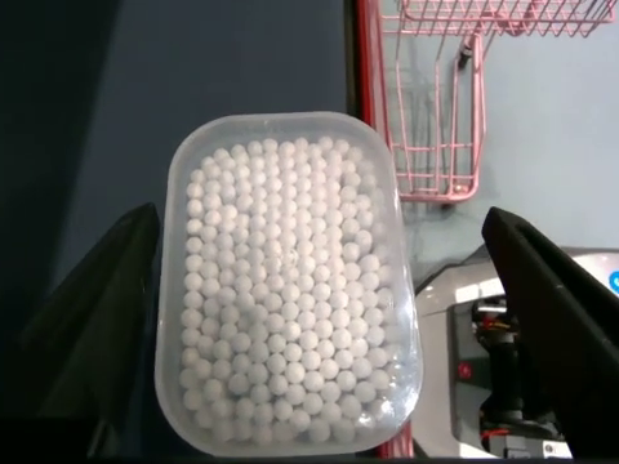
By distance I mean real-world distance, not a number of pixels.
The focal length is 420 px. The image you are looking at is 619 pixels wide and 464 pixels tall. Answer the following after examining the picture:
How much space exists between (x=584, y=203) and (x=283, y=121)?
141.2cm

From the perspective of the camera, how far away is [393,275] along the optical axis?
109 mm

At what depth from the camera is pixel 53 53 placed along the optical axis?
0.238 metres

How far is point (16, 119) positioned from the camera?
0.218m

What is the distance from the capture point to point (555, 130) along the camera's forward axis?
1354 millimetres

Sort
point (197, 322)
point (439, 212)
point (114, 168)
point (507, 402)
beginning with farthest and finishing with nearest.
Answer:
point (439, 212) > point (507, 402) > point (114, 168) > point (197, 322)

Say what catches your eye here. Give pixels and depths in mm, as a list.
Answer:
- pink cart [435, 89]: 1257 mm

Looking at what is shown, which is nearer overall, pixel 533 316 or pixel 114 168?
pixel 533 316

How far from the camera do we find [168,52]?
9.22 inches

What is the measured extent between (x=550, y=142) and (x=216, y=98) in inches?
54.39

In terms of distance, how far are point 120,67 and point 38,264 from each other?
115 mm

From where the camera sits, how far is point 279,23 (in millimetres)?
240

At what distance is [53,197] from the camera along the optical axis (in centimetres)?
20.1

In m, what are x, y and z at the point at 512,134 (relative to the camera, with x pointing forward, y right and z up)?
(1.307, 0.608, 0.291)

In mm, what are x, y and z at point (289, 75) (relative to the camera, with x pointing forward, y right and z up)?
(223, -11, 82)

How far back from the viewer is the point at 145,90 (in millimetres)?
223

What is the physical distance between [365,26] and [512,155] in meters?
1.199

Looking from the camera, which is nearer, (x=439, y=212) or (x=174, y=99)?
(x=174, y=99)
